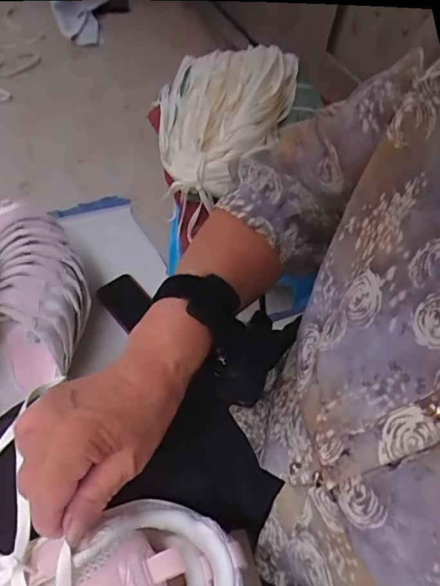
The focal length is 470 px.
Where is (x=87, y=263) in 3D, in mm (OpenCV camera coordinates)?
(-326, -72, 1154)

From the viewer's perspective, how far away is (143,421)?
0.27 metres

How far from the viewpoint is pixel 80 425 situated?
10.10 inches

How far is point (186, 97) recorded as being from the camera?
742 millimetres

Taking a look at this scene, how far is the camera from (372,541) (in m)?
0.23

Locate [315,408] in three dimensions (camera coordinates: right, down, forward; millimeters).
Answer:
(55, 67, 271)

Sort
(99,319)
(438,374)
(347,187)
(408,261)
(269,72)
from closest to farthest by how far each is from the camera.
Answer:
(438,374) → (408,261) → (347,187) → (269,72) → (99,319)

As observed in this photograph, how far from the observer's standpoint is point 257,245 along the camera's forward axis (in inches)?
13.04

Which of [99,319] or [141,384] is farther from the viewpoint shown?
[99,319]

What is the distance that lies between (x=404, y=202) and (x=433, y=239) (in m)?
0.03

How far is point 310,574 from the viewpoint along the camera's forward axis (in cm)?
31.6

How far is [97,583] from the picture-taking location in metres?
0.28

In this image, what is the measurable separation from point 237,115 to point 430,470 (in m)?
0.59

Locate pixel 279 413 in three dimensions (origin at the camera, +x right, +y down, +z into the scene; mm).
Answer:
(45, 92, 355)

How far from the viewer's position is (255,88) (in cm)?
72.5

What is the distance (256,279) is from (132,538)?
19.0 centimetres

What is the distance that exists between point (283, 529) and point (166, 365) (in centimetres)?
14.9

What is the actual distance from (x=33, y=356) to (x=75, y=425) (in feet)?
2.04

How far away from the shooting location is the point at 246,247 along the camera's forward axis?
0.33m

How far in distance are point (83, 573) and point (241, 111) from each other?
61.5 cm

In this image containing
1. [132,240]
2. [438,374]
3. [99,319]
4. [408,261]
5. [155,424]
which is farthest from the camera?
[132,240]

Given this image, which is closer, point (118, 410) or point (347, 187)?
point (118, 410)

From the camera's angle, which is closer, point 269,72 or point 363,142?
point 363,142
